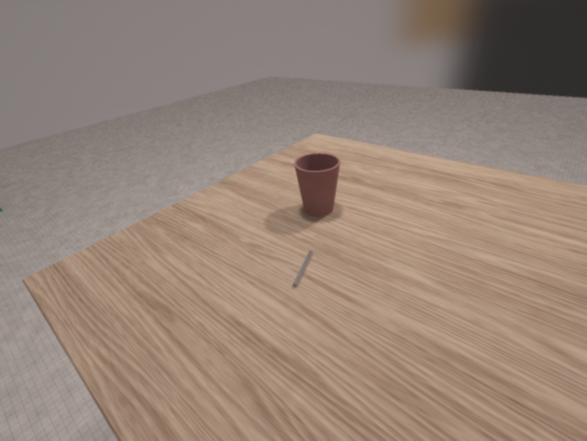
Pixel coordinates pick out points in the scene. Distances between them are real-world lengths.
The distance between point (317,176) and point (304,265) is 0.124 metres.
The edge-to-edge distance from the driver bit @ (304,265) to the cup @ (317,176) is 0.083 metres.
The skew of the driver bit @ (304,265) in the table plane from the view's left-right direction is 69°.
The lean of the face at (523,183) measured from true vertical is 90°.
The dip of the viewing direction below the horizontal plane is 34°.
